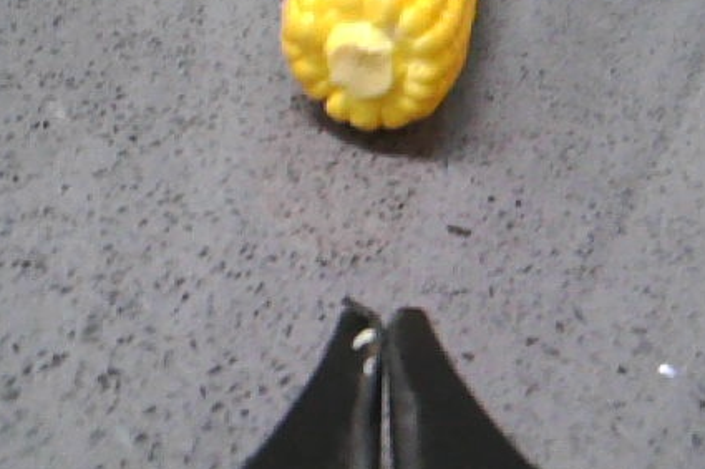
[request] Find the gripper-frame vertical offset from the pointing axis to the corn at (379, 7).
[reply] Up 32mm.
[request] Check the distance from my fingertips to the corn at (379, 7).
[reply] 104mm.
